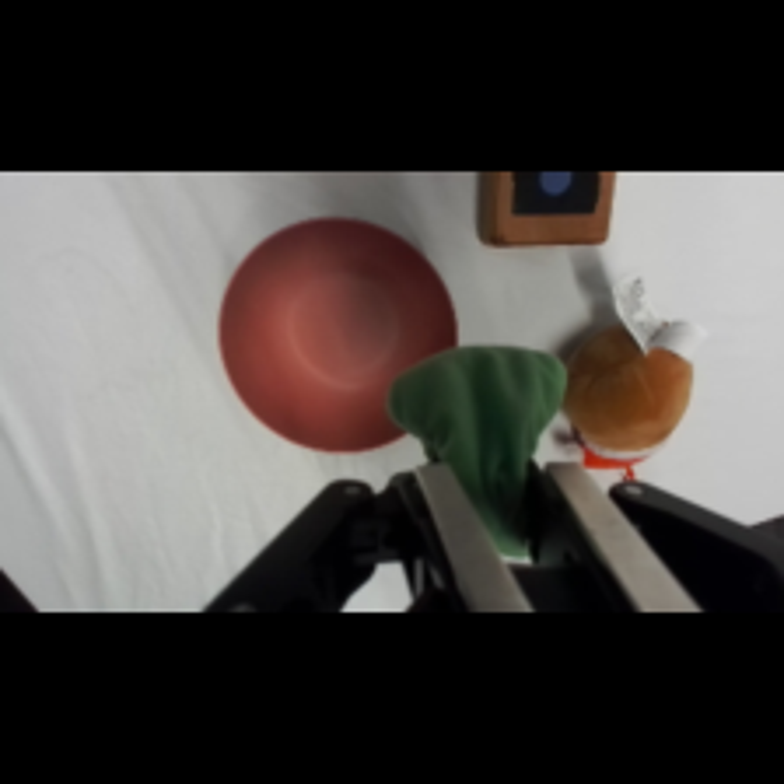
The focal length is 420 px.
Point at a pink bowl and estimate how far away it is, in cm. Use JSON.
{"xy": [337, 330], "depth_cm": 35.8}
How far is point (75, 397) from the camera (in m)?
0.37
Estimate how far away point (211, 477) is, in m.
0.40
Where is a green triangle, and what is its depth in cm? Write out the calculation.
Pixel: (484, 425)
Endpoints: (404, 430), (534, 457)
Apparent span = √((534 − 404)² + (457 − 430)²) = 133 px
Actual span ≈ 4.2 cm
Distance = focal length × actual span ÷ apparent span = 420 × 4.2 ÷ 133 = 13.3 cm
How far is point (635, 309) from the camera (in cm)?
30.0
